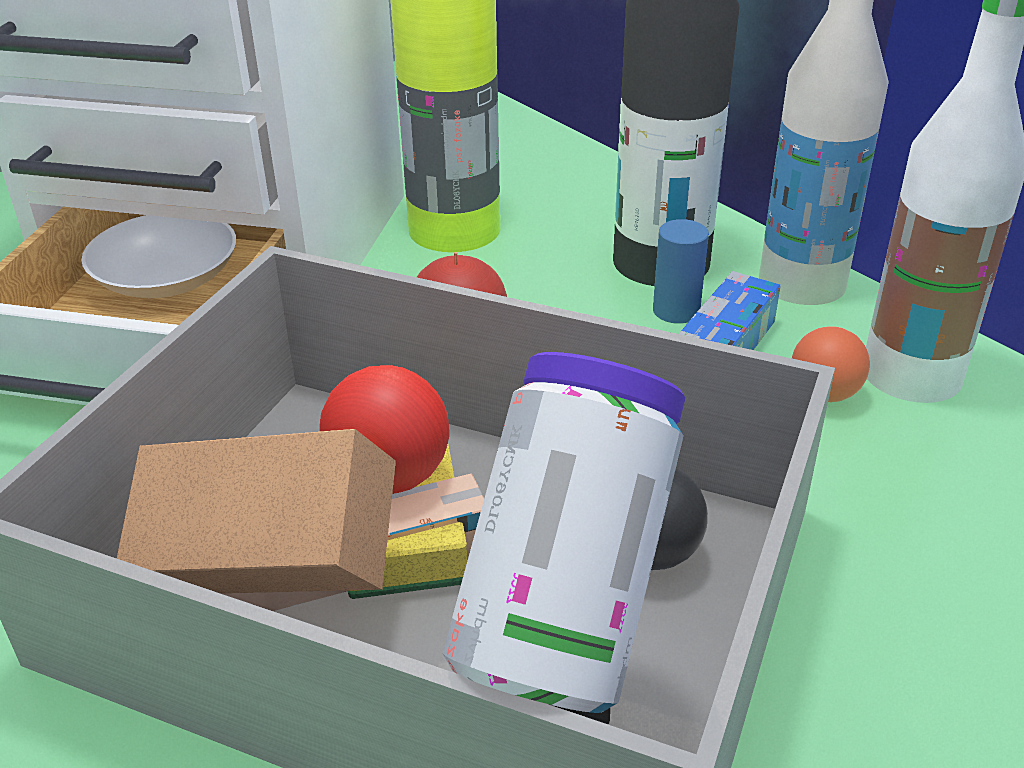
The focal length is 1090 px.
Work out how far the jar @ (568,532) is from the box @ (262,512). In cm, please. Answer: 19.5 cm
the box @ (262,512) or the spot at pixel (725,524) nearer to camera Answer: the box @ (262,512)
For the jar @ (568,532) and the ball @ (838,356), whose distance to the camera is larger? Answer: the ball
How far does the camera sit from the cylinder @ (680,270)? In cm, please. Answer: 88.3 cm
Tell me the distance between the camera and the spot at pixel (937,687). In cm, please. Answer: 62.0 cm
